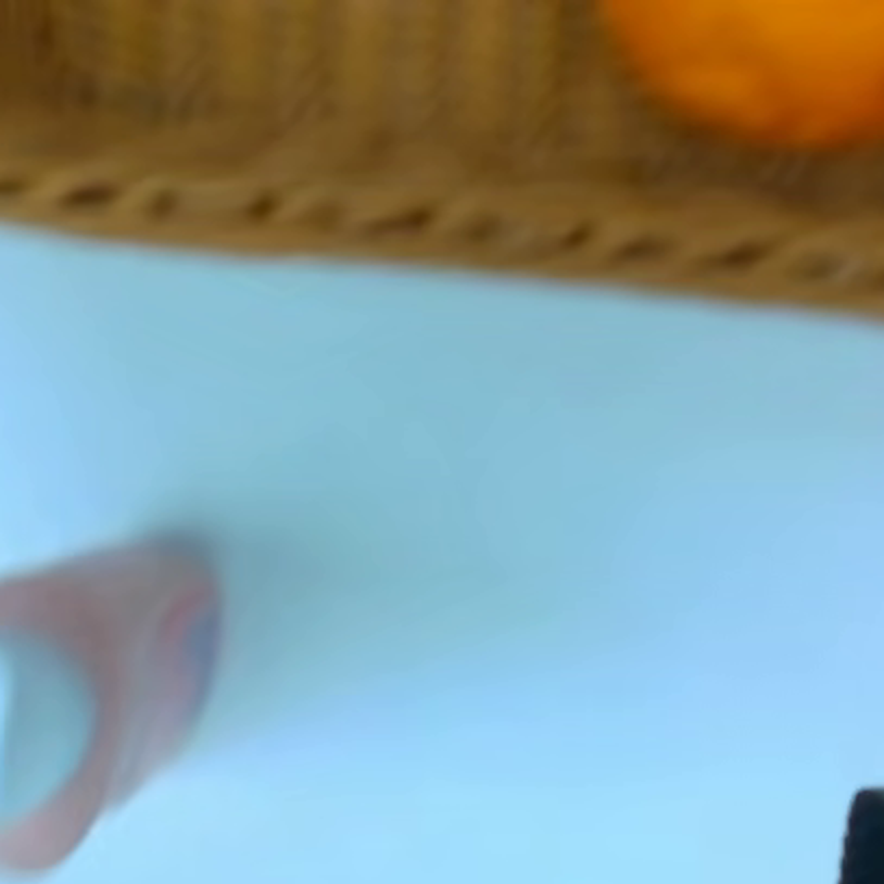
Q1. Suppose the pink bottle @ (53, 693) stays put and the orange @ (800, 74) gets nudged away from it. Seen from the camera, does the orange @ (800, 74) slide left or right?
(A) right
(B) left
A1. A

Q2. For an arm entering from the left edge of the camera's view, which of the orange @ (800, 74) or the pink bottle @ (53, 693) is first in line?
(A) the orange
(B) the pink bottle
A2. B

